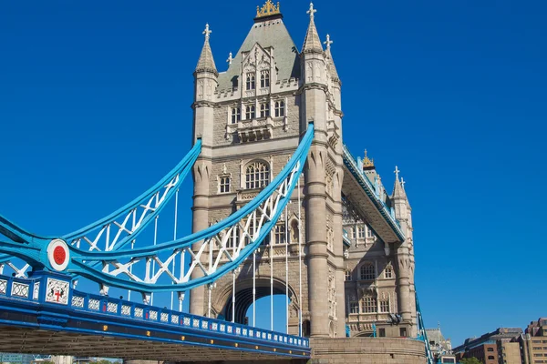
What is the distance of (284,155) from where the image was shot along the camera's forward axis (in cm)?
4550

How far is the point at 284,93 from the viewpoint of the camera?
46.8m

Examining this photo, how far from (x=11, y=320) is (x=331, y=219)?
3040 cm

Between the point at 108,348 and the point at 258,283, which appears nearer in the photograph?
the point at 108,348

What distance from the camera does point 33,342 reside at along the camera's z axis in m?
22.9

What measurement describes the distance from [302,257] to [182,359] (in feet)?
36.6

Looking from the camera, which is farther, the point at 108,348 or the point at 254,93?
the point at 254,93

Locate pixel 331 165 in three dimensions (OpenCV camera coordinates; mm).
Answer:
(3959, -1154, 47688)

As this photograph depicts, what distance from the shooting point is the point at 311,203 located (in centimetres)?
4331

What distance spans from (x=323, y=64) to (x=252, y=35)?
7.31m

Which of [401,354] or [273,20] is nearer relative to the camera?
[401,354]

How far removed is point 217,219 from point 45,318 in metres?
26.7

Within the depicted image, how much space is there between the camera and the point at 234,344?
98.2 ft

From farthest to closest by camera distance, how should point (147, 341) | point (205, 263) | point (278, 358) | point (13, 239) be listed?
point (205, 263) > point (278, 358) > point (147, 341) > point (13, 239)

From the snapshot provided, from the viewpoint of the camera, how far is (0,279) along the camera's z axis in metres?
17.5

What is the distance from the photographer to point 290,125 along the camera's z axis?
151ft

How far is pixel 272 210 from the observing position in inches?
1607

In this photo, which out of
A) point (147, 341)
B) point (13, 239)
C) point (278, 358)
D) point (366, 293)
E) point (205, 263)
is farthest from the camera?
point (366, 293)

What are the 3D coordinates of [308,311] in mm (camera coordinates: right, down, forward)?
(2110, 7808, 41906)

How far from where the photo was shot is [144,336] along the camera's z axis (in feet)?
77.8

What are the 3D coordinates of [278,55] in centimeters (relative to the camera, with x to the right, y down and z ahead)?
(35, -894, 4903)

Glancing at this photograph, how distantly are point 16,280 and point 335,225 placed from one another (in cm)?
3063

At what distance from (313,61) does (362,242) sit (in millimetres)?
34062
